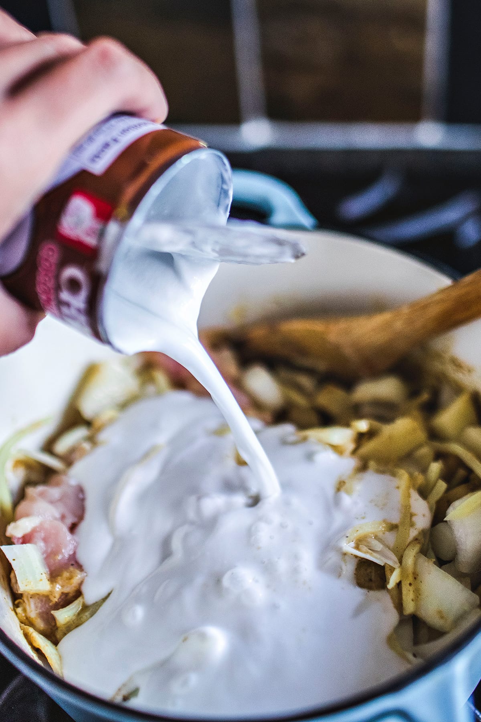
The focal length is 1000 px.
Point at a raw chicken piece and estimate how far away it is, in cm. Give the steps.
Location: (53, 501)
Opposite edges: (18, 505), (83, 501)
Apparent size = √((83 − 18)² + (505 − 501)²) = 65 px
True size ≈ 2.4 cm
Depth = focal length × true size / apparent size = 1000 × 2.4 / 65 = 36.9 cm
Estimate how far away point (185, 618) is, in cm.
31.3
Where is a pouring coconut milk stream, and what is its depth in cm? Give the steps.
Location: (184, 310)
Opposite edges: (162, 226), (253, 492)
Apparent size = √((253 − 162)² + (492 − 226)²) = 281 px
True size ≈ 8.8 cm
Depth = focal length × true size / apparent size = 1000 × 8.8 / 281 = 31.3 cm
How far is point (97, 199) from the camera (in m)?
0.268
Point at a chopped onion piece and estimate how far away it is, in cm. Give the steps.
Location: (409, 576)
Opposite edges: (407, 613), (413, 538)
Apparent size = √((413 − 407)² + (613 − 538)²) = 75 px
True size ≈ 2.4 cm
Depth = focal length × true size / apparent size = 1000 × 2.4 / 75 = 32.0 cm
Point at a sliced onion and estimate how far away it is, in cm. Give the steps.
Location: (107, 387)
Opposite edges: (77, 408), (135, 367)
Apparent size = √((135 − 77)² + (408 − 367)²) = 71 px
True size ≈ 2.9 cm
Depth = focal length × true size / apparent size = 1000 × 2.9 / 71 = 40.8 cm
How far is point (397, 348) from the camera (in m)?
0.400
